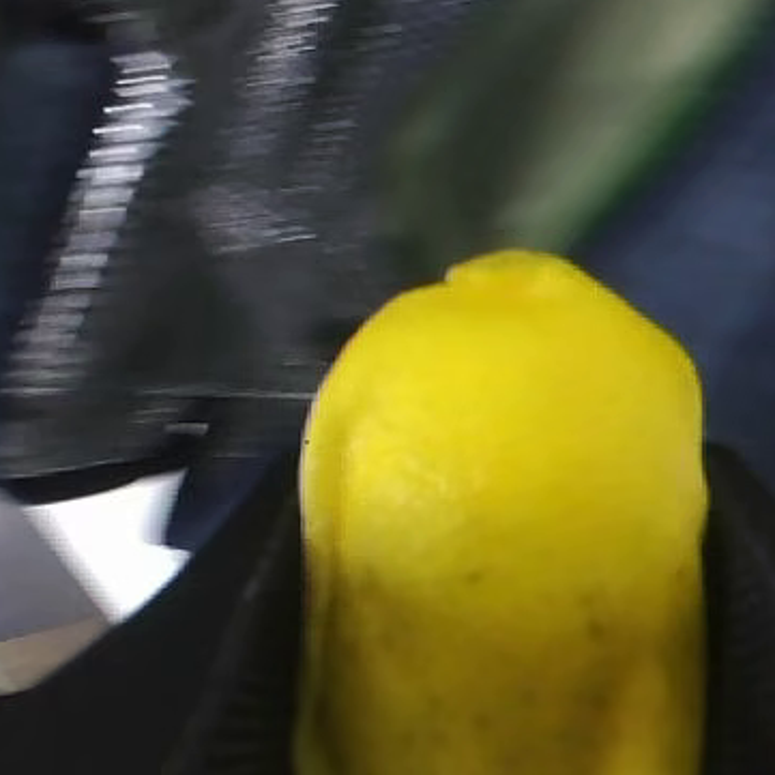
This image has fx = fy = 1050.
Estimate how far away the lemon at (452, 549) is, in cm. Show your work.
True size ≈ 3.6 cm
Edge pixels: (308, 548), (698, 552)
Size in pixels = √((698 - 308)² + (552 - 548)²) = 390 px
Depth = focal length · true size / size in pixels = 1050 · 3.6 / 390 = 9.7 cm
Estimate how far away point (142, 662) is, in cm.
7.6
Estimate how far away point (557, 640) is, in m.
0.09
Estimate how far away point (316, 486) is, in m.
0.10
